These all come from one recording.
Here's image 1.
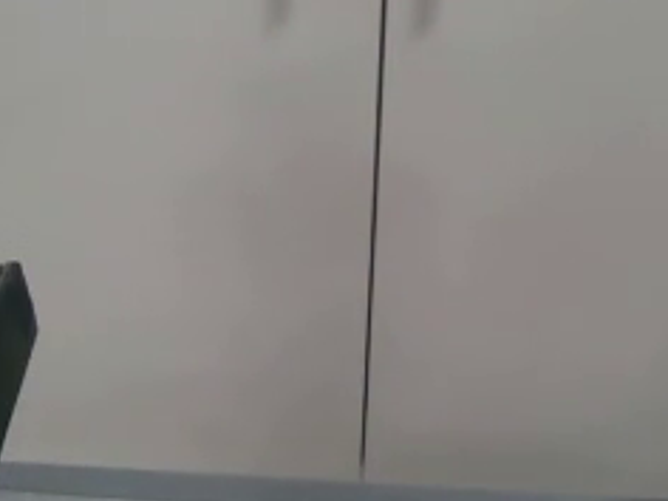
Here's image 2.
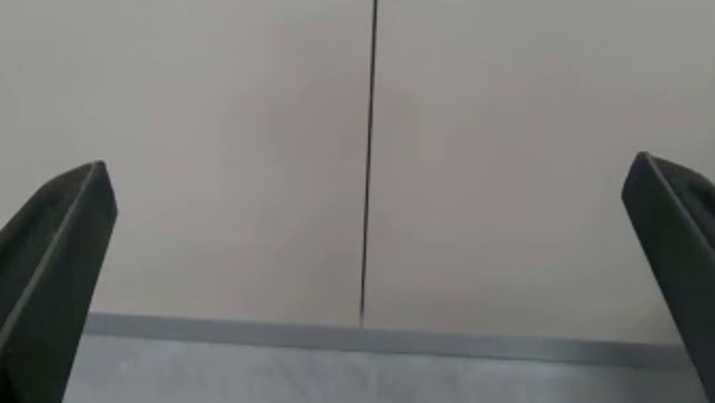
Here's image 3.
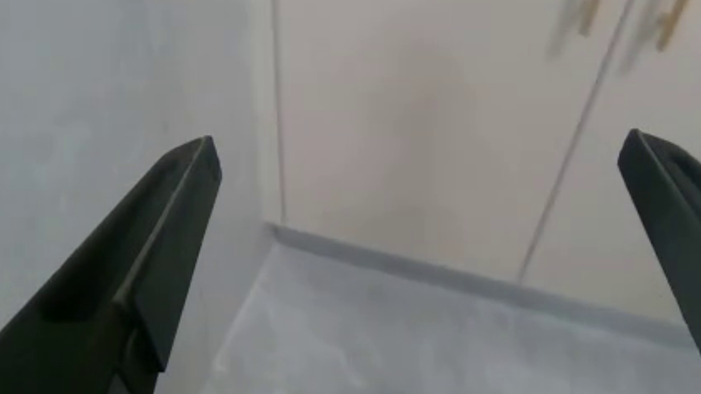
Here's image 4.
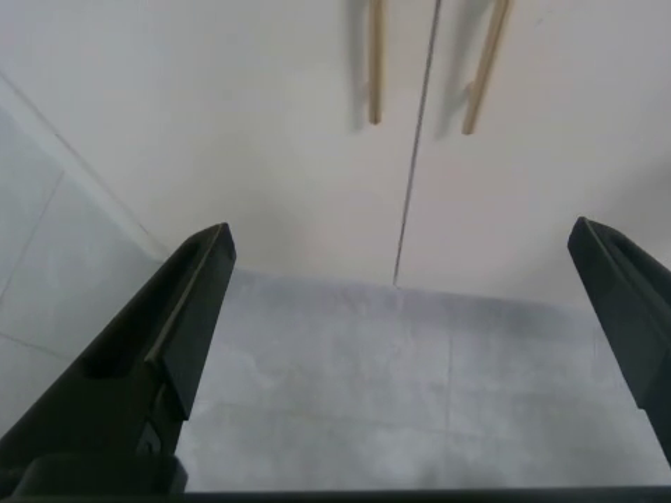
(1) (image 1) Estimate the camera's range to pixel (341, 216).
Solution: Roughly 0.612 m
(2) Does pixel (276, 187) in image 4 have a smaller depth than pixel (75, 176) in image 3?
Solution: Nope
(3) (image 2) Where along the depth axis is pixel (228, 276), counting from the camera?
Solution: Roughly 0.737 m
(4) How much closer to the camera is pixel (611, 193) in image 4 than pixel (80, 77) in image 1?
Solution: 0.097 m
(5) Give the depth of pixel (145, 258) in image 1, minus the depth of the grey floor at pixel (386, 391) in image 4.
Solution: -0.205 m
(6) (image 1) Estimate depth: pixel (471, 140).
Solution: Roughly 0.571 m
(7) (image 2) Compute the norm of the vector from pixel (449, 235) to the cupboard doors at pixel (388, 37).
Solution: Roughly 0.223 m
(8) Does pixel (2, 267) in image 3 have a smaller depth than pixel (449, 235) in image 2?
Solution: Yep
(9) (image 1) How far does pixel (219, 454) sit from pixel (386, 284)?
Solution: Roughly 0.230 m
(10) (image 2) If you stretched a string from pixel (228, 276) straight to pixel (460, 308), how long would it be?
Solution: Roughly 0.255 m
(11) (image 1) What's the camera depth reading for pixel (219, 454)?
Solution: Roughly 0.759 m
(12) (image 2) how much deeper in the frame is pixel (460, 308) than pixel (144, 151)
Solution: Roughly 0.127 m
